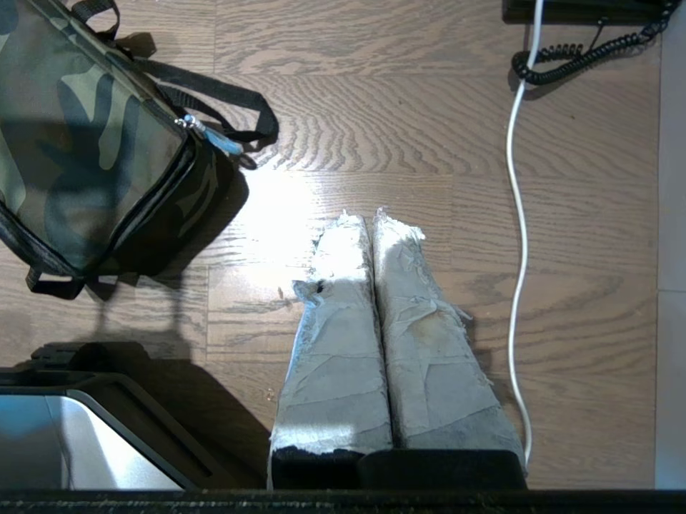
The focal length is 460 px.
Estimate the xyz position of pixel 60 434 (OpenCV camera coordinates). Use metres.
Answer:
(-0.236, 0.148, 0.370)

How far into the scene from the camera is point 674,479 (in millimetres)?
604

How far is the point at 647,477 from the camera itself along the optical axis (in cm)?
64.3

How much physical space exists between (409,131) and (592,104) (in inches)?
10.09

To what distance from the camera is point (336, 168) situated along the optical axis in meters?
0.640

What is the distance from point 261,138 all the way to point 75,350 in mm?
361

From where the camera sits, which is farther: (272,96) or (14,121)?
(272,96)

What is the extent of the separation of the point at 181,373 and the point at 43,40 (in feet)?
1.420

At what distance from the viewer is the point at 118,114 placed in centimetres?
46.1

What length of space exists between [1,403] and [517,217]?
619 millimetres

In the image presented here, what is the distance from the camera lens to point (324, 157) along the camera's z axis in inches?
25.20

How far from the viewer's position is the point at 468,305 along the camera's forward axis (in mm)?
641

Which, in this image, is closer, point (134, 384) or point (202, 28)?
point (134, 384)

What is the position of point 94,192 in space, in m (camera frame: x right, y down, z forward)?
(-0.253, -0.066, 0.455)

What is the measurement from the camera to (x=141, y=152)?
0.461 meters

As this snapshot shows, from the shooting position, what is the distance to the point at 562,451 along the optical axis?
2.108 ft

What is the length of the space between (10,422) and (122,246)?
0.188 metres

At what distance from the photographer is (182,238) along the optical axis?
0.599 meters

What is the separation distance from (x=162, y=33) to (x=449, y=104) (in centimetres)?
41.7

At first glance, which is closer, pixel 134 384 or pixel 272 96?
pixel 134 384

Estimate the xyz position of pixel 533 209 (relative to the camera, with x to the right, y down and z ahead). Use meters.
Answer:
(0.263, -0.066, 0.641)
